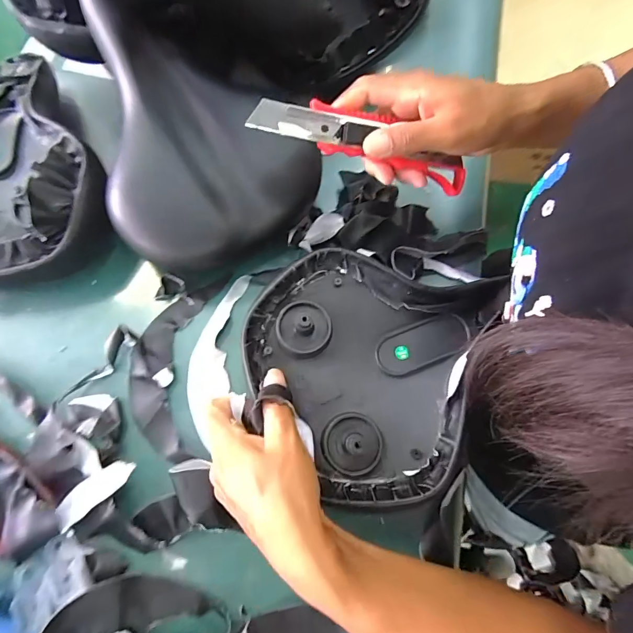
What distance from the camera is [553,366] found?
18.8 centimetres

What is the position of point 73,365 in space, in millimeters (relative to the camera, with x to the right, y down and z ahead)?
(-211, 42, 344)

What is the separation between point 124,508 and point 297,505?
0.16m

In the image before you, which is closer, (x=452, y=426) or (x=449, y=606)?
(x=449, y=606)

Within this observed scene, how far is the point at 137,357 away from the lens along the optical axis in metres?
0.34

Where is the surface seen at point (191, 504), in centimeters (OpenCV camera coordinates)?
(-8.7, 13.1, 27.6)

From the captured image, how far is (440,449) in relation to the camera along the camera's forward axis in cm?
26.6

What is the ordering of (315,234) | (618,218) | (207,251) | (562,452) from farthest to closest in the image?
(315,234)
(207,251)
(618,218)
(562,452)

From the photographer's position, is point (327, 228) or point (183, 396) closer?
point (183, 396)

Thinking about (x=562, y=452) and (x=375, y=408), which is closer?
(x=562, y=452)

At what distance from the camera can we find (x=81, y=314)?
1.175ft

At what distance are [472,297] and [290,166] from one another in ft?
0.60

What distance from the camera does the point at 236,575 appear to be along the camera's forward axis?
0.973 ft

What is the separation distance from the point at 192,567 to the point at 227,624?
4.5 cm

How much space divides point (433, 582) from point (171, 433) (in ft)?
0.71

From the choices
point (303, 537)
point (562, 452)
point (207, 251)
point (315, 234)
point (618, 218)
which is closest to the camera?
point (562, 452)

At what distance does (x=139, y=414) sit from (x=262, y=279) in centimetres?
15.5

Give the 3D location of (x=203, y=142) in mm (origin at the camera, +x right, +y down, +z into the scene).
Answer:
(-90, -138, 316)

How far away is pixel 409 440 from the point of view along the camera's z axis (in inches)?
10.89

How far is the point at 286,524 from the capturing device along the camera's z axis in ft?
0.73

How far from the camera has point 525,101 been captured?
10.94 inches

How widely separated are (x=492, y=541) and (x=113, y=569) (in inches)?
15.07

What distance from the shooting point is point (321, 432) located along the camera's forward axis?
0.937 feet
